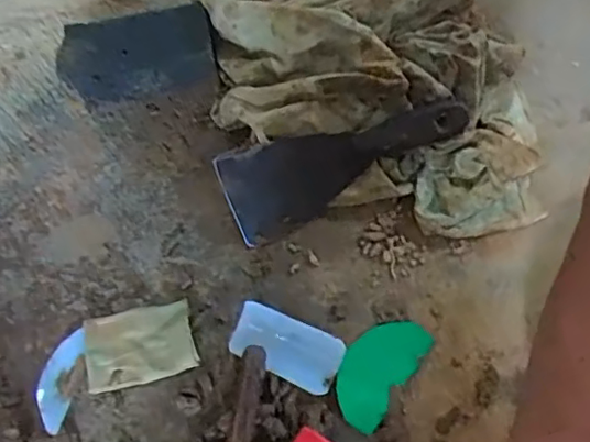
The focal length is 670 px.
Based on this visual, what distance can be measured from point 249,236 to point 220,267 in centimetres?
3.2

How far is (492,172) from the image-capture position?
51.6cm

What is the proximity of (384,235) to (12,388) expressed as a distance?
0.944 ft

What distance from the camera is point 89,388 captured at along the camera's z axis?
1.517 ft

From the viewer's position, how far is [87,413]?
454 millimetres

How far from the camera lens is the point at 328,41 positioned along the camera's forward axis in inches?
19.32

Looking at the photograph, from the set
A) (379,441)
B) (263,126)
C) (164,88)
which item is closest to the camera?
(379,441)

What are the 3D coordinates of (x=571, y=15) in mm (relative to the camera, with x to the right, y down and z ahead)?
(242, -180, 597)

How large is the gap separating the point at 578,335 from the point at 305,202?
0.267 metres

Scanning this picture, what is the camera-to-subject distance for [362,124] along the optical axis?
1.679 ft

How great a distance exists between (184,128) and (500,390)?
318 mm

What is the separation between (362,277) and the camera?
0.495 metres

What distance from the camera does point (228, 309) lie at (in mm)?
483

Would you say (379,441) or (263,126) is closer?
(379,441)

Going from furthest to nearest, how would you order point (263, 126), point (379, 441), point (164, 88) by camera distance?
1. point (164, 88)
2. point (263, 126)
3. point (379, 441)

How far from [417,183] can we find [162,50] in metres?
0.226

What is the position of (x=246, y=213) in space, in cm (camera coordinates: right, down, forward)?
(-3.7, -0.5, 50.6)

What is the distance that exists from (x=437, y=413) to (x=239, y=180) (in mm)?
214

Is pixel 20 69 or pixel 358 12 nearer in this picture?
pixel 358 12

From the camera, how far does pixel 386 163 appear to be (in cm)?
51.0

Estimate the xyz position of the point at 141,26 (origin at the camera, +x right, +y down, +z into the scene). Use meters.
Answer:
(-0.124, -0.157, 0.540)

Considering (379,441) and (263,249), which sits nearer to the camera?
(379,441)

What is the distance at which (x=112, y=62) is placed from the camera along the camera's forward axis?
52.6 centimetres
